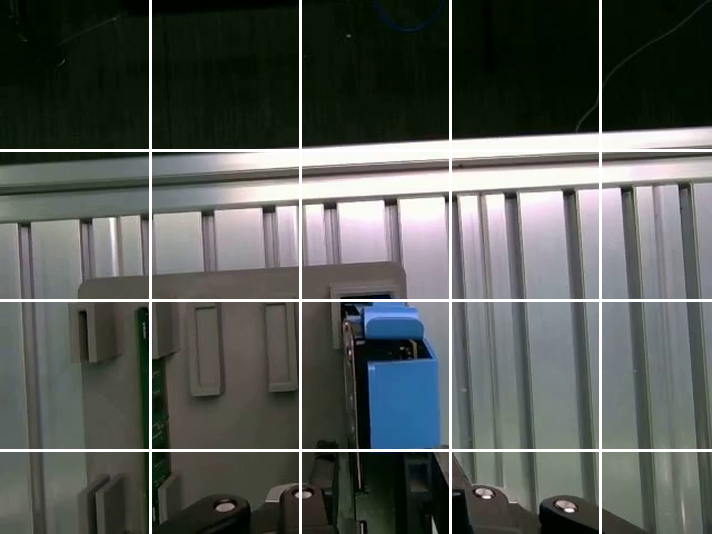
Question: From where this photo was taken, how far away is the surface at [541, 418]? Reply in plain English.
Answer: The surface at [541, 418] appears at a camera distance of 289 mm.

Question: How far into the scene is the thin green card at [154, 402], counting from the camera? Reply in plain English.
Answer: Seen from the camera, the thin green card at [154, 402] lies at a depth of 259 mm.

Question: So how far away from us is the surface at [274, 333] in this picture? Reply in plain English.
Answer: In camera coordinates, the surface at [274, 333] has a depth of 269 mm.

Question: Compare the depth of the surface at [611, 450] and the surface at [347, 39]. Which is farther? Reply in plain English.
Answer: When the surface at [611, 450] and the surface at [347, 39] are compared by camera distance, the farther is the surface at [347, 39].

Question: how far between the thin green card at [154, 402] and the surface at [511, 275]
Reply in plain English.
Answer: The Euclidean distance from the thin green card at [154, 402] to the surface at [511, 275] measures 237 mm.

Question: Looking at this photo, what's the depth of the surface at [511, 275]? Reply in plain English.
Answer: The z-distance from the camera to the surface at [511, 275] is 291 mm.

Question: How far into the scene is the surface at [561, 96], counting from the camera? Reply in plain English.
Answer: In camera coordinates, the surface at [561, 96] has a depth of 1095 mm.

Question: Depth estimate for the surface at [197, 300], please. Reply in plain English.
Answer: The depth of the surface at [197, 300] is 266 mm.

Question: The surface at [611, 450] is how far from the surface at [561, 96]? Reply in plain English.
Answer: Straight-line distance, the surface at [561, 96] to the surface at [611, 450]: 1039 mm.

